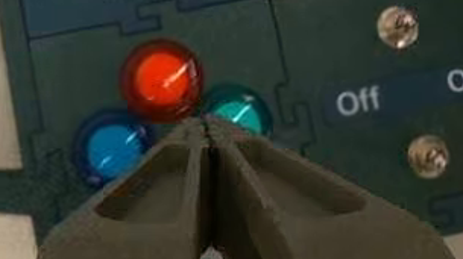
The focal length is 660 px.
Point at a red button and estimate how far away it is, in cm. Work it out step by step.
Pixel: (161, 79)
Opposite edges: (120, 80), (201, 80)
Apparent size = 201 − 120 = 81 px
Actual size ≈ 3.1 cm
Depth = focal length × actual size ÷ apparent size = 660 × 3.1 ÷ 81 = 25.3 cm
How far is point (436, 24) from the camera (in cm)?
27.1
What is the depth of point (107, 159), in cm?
24.8
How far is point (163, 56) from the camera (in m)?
0.26
